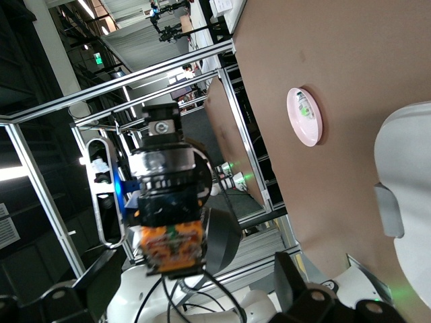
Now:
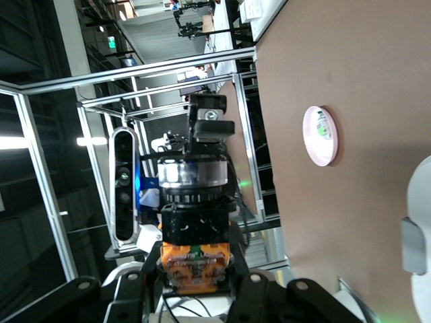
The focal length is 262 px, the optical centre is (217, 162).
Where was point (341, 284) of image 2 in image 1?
[350, 261]
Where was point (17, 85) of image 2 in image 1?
[7, 116]
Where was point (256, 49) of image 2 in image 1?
[233, 41]
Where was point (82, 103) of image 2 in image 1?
[75, 123]
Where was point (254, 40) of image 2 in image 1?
[230, 32]
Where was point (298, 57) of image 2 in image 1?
[272, 42]
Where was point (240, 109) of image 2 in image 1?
[230, 104]
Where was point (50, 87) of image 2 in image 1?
[40, 111]
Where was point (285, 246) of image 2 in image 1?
[294, 231]
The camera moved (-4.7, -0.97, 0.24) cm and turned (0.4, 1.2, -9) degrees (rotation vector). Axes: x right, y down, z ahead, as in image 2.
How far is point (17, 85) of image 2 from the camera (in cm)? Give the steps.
In image 1: (7, 116)
Lens distortion: small
Without the rotation = (7, 116) rotated by (-0.4, -1.2, 9) degrees = (8, 84)
Parallax in x = 8 - 17 = -9 px, too small to triangulate
Depth by eye ≈ 121.5 cm
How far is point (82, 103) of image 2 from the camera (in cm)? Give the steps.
In image 1: (75, 123)
Lens distortion: small
Without the rotation = (75, 123) rotated by (-0.4, -1.2, 9) degrees = (76, 102)
Parallax in x = 76 - 82 = -6 px, too small to triangulate
Depth by eye ≈ 195.5 cm
